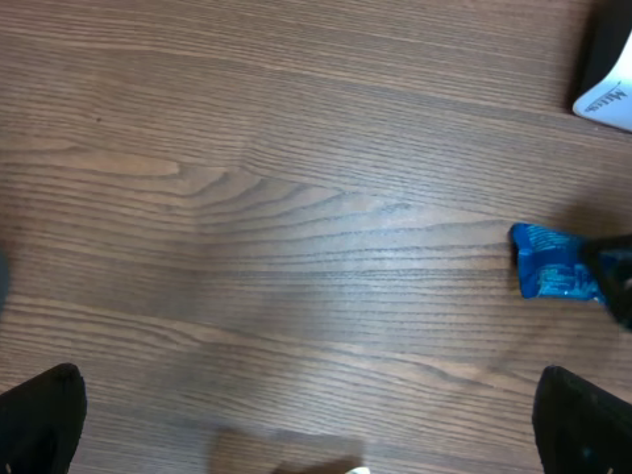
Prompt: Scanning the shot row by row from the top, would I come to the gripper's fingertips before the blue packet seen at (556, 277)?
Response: no

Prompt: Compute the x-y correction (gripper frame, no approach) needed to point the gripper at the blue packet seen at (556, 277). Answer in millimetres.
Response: 191 mm right and 96 mm down

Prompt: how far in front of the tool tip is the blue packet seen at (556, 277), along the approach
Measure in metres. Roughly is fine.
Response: 0.21 m

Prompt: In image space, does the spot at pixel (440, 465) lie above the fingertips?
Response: no

